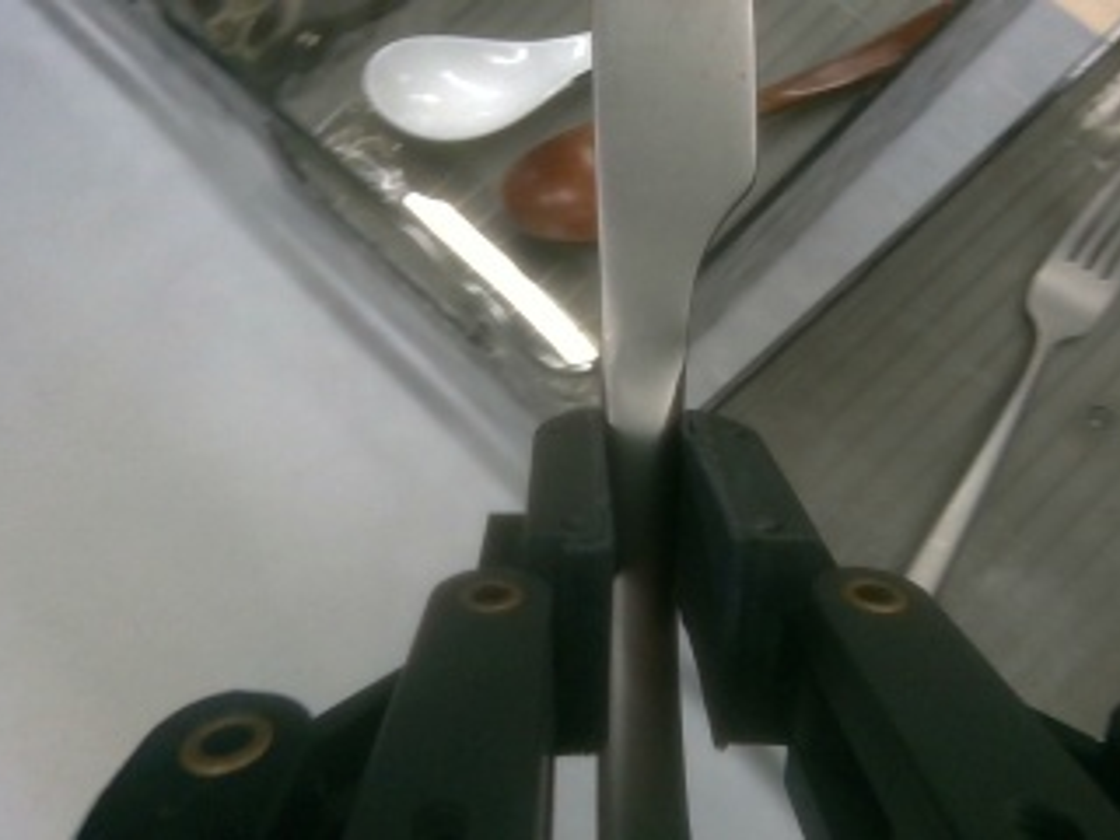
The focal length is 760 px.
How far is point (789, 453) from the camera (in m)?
0.236
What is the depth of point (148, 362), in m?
0.249
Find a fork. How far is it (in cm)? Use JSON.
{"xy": [1083, 274], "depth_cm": 24.8}
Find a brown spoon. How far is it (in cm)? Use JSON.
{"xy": [551, 201], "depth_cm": 23.3}
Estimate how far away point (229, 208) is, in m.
0.264
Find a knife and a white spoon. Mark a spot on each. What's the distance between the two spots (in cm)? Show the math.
Knife: pixel (673, 43), depth: about 8.4 cm
White spoon: pixel (453, 85), depth: about 25.0 cm
Difference in the image plane: about 8.5 cm
Depth difference = 25.0 - 8.4 = 16.6 cm
Total distance = sqrt(difference in the image plane^2 + depth difference^2) = sqrt(8.5^2 + 16.6^2) = 18.6 cm
